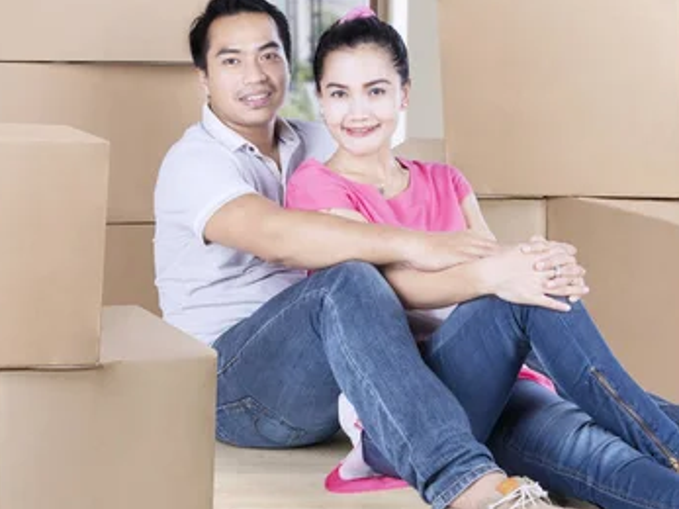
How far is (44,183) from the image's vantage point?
173 centimetres

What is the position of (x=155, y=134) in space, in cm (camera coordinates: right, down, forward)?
(-31, -20, 269)

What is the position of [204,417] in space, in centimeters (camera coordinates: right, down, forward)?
(-16, 19, 191)

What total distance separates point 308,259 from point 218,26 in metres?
0.41

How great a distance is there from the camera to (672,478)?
68.2 inches

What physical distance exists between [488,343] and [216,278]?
447mm

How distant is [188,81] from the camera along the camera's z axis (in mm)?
2668

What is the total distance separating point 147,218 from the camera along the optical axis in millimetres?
2730

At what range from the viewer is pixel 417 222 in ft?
6.92

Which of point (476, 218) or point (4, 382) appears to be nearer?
point (4, 382)

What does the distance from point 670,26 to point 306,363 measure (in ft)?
2.75

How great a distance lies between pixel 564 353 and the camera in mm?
1826

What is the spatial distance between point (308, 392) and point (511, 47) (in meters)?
0.71

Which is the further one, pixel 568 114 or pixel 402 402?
pixel 568 114

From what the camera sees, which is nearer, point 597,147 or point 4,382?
point 4,382

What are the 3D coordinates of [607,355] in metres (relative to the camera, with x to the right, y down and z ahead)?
(0.30, 0.11, 1.84)

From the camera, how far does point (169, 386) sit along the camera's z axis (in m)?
1.88

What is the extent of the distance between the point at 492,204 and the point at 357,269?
0.72 meters

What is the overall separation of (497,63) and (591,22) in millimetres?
154

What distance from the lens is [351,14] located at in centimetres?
208

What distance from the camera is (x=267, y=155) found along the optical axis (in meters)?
2.24
